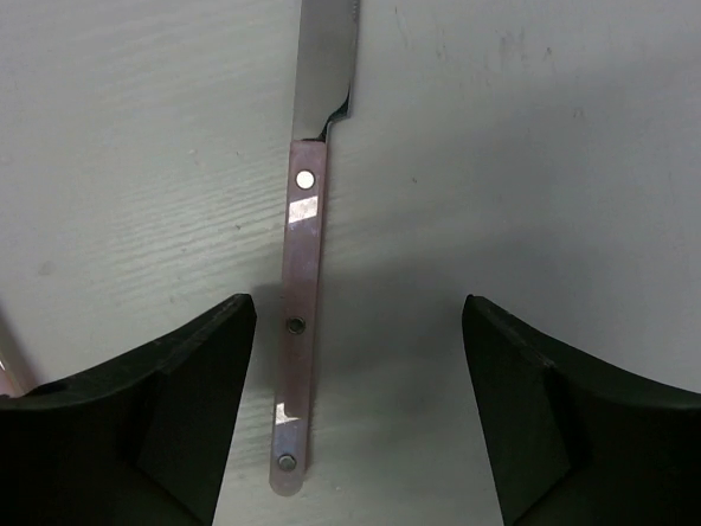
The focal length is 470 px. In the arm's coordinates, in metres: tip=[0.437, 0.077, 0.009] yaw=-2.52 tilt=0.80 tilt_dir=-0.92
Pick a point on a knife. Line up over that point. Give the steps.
Knife: pixel (327, 51)
Where the gripper would land: (356, 302)
Gap right in the image ≈ -0.008 m
Gap up in the image ≈ 0.081 m
Image right, in the arm's axes = (cos(yaw), sin(yaw)) = (cos(-2.52), sin(-2.52)) = (-0.813, -0.582)
Image up, in the arm's axes = (-sin(yaw), cos(yaw)) = (0.582, -0.813)
Move = gap right · image right + gap up · image up = -0.008 · (-0.813, -0.582) + 0.081 · (0.582, -0.813) = (0.054, -0.061) m
Goal = tip + move = (0.437, 0.077) + (0.054, -0.061) = (0.491, 0.016) m
Length of the move = √(0.054² + (-0.061)²) = 0.081 m
Lined up already (within 0.02 m)? 0.081 ≥ 0.02, so no
